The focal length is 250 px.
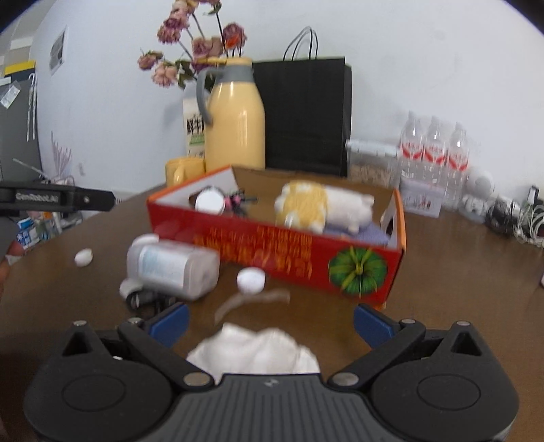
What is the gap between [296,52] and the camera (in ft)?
1.795

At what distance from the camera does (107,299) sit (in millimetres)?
243

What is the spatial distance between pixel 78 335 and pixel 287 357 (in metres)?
0.147

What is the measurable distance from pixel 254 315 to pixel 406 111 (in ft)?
1.995

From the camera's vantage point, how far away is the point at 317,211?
0.879 feet

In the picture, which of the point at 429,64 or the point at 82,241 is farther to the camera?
the point at 429,64

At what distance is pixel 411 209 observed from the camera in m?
0.494

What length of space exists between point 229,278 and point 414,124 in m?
0.559

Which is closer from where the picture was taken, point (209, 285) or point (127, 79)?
point (209, 285)

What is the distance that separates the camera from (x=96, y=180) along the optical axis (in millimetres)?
1234

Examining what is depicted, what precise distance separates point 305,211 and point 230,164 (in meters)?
0.310

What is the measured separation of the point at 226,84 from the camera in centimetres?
44.5

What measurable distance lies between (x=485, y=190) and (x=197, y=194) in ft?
2.135

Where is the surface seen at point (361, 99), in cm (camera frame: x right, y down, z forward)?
(23.1, -38.1, 54.8)

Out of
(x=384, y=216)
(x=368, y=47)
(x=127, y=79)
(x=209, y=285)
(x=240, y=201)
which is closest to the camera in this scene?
(x=209, y=285)

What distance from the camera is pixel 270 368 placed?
0.558 ft

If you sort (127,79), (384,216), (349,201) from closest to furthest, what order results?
(349,201), (384,216), (127,79)

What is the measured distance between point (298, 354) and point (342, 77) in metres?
0.533

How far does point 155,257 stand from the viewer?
0.730ft

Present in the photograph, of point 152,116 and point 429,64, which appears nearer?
point 429,64

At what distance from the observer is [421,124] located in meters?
0.491

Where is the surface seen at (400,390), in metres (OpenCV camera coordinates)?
(0.030, 0.034, 0.047)

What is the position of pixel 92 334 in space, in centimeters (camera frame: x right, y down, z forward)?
(-6.2, 3.0, 6.7)
